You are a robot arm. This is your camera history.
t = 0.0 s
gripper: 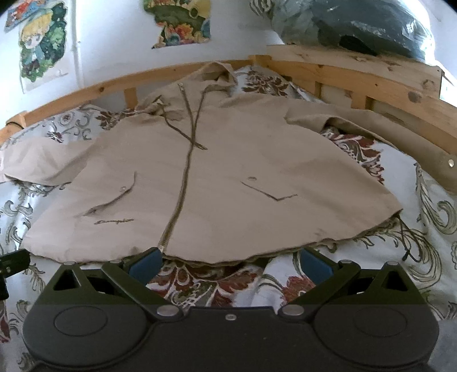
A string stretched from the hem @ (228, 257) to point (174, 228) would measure 8.1 cm.
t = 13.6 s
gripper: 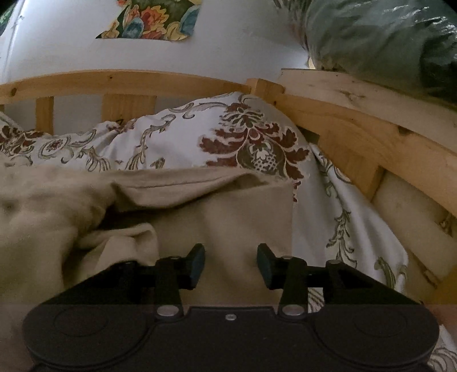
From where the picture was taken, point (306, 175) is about 27.0 cm away.
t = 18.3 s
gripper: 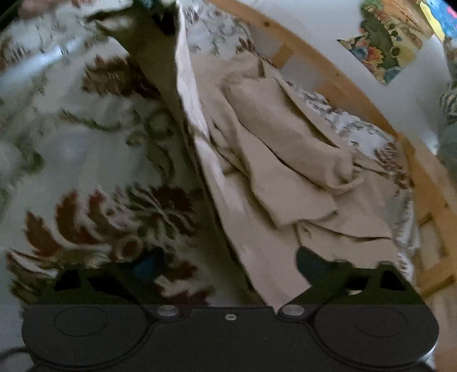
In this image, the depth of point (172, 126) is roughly 23.7 cm.
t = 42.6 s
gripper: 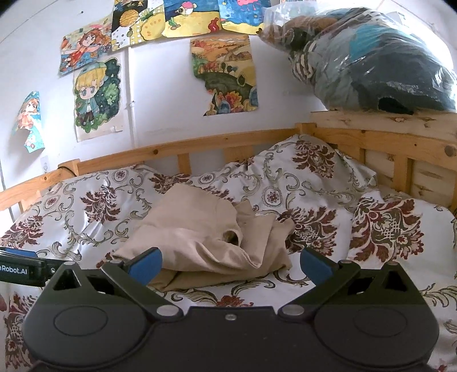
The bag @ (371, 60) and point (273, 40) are 39.2 cm apart.
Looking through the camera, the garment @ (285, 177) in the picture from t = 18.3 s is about 28.5 cm away.
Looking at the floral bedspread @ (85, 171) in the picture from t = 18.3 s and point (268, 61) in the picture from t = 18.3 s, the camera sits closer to the floral bedspread @ (85, 171) in the picture from t = 18.3 s.
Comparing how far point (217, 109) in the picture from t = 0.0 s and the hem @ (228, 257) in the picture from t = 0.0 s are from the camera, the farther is point (217, 109) in the picture from t = 0.0 s.
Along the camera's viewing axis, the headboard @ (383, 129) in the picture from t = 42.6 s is 45.2 cm out.
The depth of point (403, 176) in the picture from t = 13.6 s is 17.6 cm.
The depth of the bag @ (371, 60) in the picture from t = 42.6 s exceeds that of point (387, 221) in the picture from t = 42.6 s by 6.9 cm.
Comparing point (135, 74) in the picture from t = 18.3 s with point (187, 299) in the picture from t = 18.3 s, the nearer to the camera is point (187, 299) in the picture from t = 18.3 s.
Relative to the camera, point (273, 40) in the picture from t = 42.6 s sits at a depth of 61.1 cm.
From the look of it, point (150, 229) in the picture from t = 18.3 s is 15.4 cm from the camera.
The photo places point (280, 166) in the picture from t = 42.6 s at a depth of 65.4 cm.
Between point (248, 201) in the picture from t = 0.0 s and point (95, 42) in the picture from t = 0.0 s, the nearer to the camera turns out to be point (248, 201) in the picture from t = 0.0 s.
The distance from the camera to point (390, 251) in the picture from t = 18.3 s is 23.8 cm.
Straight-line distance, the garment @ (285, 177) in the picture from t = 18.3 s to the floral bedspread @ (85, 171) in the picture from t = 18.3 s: 24.0 cm.
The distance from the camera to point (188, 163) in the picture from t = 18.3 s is 22.0 cm.
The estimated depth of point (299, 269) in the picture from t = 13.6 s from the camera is 8.6 cm.
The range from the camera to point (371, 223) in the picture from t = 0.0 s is 21.7 cm.
